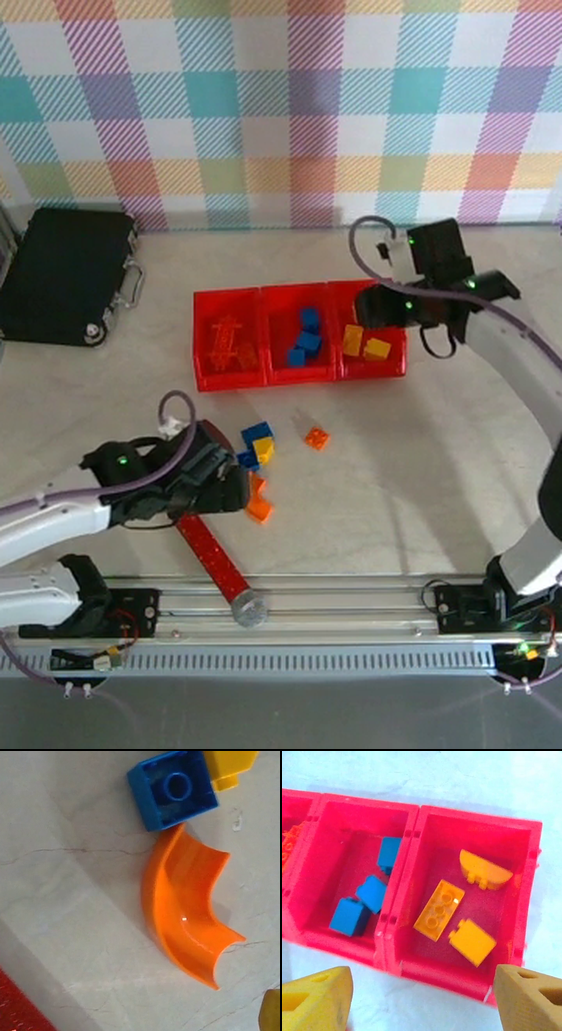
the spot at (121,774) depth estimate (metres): 0.168
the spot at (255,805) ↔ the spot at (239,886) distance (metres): 0.047
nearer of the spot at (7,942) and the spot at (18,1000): spot at (18,1000)
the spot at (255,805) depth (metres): 0.195
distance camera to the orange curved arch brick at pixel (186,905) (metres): 0.172
